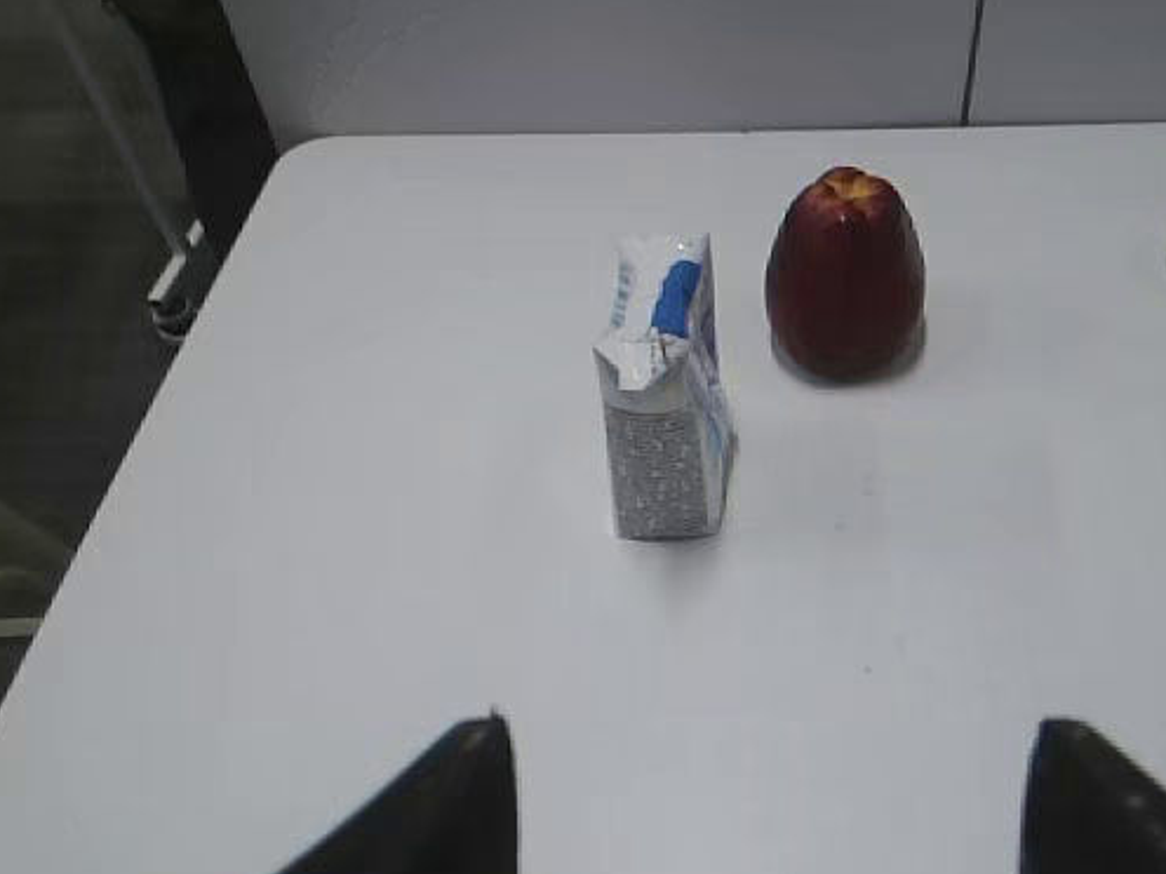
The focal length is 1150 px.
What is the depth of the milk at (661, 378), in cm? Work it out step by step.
Physical size ≈ 10.4 cm
Edge pixels: (646, 242), (680, 539)
Size in pixels = √((680 − 646)² + (539 − 242)²) = 299 px
Depth = focal length × physical size / size in pixels = 1150 × 10.4 / 299 = 40.0 cm
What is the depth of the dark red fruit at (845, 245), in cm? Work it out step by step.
Physical size ≈ 8.4 cm
Edge pixels: (845, 167), (845, 384)
Size in pixels = 384 − 167 = 217 px
Depth = focal length × physical size / size in pixels = 1150 × 8.4 / 217 = 44.5 cm
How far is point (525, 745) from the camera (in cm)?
36.3
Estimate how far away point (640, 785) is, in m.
0.354
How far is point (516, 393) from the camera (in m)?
0.464
